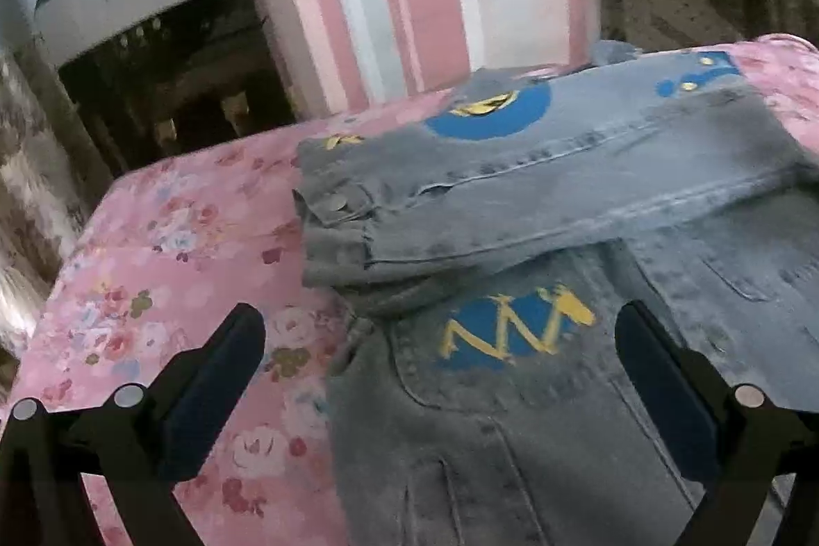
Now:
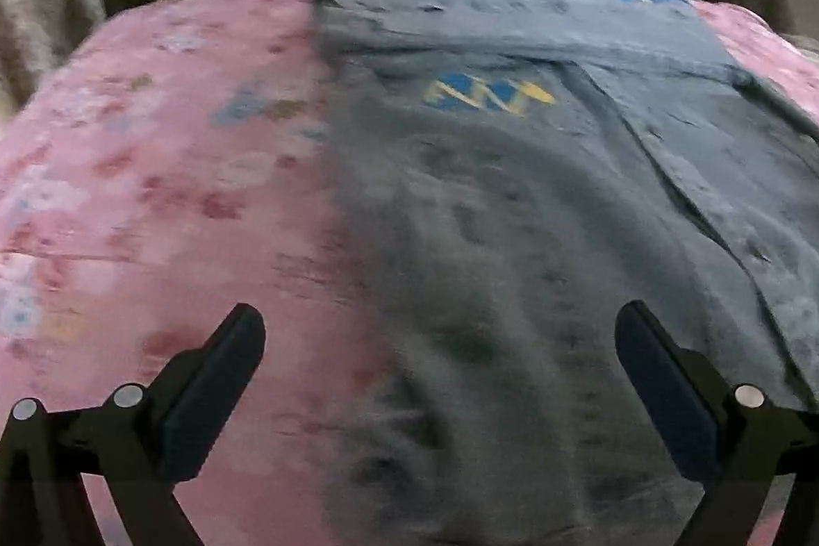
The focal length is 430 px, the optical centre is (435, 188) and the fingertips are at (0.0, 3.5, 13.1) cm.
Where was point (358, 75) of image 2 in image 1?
[354, 334]
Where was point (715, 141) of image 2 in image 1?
[790, 317]
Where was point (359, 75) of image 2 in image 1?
[355, 334]
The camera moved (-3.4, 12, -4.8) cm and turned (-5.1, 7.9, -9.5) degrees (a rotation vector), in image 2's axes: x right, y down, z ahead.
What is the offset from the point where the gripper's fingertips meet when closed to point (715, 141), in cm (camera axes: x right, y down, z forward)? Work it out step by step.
In image 1: (790, 317)
Lens distortion: too large to triangulate
Depth ≈ 25.4 cm
Right of the camera ≈ 19.6 cm
Down from the camera ≈ -3.3 cm
From the fingertips = (right, down, depth) - fingertips = (19.6, -3.3, 25.4) - (0.0, 3.5, 13.1) = (19.6, -6.8, 12.3) cm
Between the fingers? no
